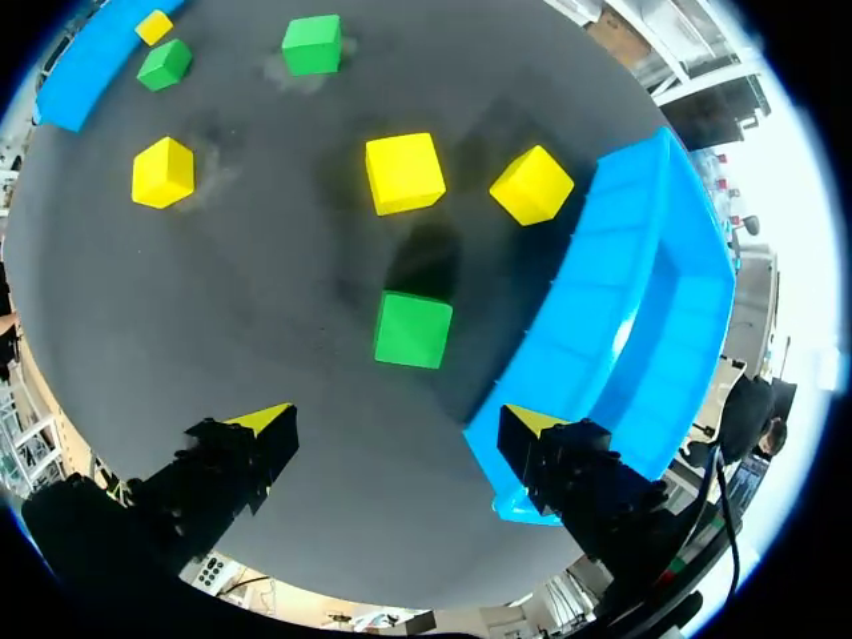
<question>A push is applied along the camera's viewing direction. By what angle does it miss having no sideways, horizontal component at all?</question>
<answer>14 deg</answer>
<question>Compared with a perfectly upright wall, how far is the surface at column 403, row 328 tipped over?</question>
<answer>89 deg</answer>
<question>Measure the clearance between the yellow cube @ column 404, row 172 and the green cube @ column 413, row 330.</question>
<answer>35 mm</answer>
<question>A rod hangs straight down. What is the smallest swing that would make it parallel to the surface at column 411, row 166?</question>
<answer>88 deg</answer>
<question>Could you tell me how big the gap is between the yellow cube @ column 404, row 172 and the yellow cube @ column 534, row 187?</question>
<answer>33 mm</answer>
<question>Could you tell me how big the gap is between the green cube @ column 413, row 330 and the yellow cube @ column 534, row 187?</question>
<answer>63 mm</answer>
